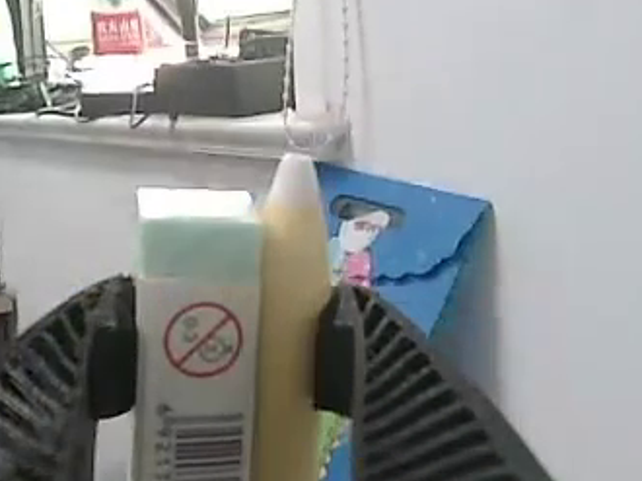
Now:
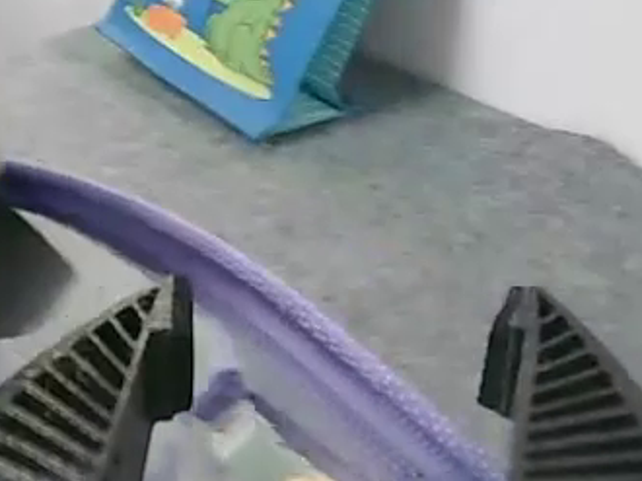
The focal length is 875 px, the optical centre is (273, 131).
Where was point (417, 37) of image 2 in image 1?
hidden
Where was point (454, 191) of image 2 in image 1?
out of view
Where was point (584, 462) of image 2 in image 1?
on the gripper
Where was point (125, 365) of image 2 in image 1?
on the gripper
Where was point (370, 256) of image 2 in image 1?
out of view
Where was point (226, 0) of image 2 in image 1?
hidden
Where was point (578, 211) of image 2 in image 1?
out of view
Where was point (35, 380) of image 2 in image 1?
on the gripper
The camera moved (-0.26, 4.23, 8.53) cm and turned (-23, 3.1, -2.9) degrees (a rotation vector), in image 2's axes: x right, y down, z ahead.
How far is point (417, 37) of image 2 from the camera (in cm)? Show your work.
Match in image 1: hidden, so can't triangulate
Estimated depth ~ 61.2 cm
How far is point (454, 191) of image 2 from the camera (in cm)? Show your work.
Match in image 1: out of view, so can't triangulate
Estimated depth ~ 47.7 cm
